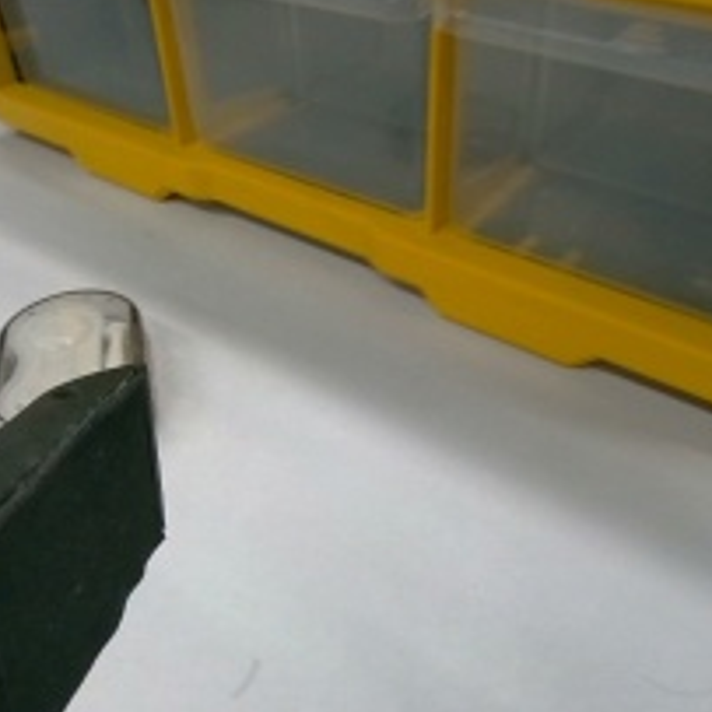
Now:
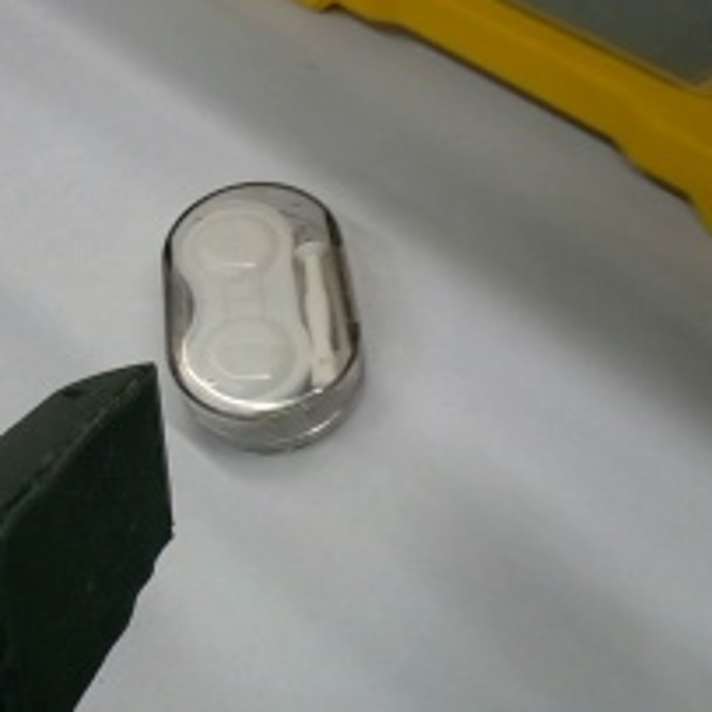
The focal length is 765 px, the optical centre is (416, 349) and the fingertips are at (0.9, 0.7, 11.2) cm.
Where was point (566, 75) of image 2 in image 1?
[325, 216]
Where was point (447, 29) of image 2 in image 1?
[246, 198]
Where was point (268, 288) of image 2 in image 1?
[79, 354]
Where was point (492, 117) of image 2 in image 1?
[283, 257]
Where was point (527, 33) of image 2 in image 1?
[299, 192]
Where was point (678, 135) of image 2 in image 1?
[402, 243]
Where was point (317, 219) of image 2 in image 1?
[123, 309]
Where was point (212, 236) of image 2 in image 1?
[39, 324]
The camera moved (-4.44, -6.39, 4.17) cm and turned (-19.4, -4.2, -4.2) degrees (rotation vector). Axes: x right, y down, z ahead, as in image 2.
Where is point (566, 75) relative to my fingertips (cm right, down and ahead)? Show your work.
Match in image 1: (325, 216)
Lens distortion: small
Corrected for the turn = (325, 216) rotated by (19.4, 4.2, 4.2) degrees = (395, -83)
Shift in x = 395 − 566 = -171 px
Pixels from centre = 395 − 416 = -21 px
Depth = (focal length × move right − pixels from centre × move ahead) / shift = (765 × (-4.44) − (-21) × 4.17) / (-171) = (-3396.6 − (-87.57)) / (-171) = -3309.03 / (-171) = 19.4 cm
Right of the camera = (x − centre x) × depth / focal length = (566 − 416) × 19.4 / 765 = 3.8 cm
Down from the camera = (y − centre y) × depth / focal length = (75 − 349) × 19.4 / 765 = -6.9 cm
Offset = (right, down, depth) − fingertips = (3.8, -6.9, 19.4) − (0.9, 0.7, 11.2) = (2.9, -7.6, 8.2) cm
Between the fingers? no
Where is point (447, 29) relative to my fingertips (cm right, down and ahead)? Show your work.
Match in image 1: (246, 198)
Lens distortion: small
Corrected for the turn = (246, 198) rotated by (19.4, 4.2, 4.2) degrees = (308, -110)
Shift in x = 308 − 447 = -139 px
Pixels from centre = 308 − 416 = -108 px
Depth = (focal length × move right − pixels from centre × move ahead) / shift = (765 × (-4.44) − (-108) × 4.17) / (-139) = (-3396.6 − (-450.36)) / (-139) = -2946.24 / (-139) = 21.2 cm
Right of the camera = (x − centre x) × depth / focal length = (447 − 416) × 21.2 / 765 = 0.9 cm
Down from the camera = (y − centre y) × depth / focal length = (29 − 349) × 21.2 / 765 = -8.9 cm
Offset = (right, down, depth) − fingertips = (0.9, -8.9, 21.2) − (0.9, 0.7, 11.2) = (0.0, -9.6, 10.0) cm
Between the fingers? no
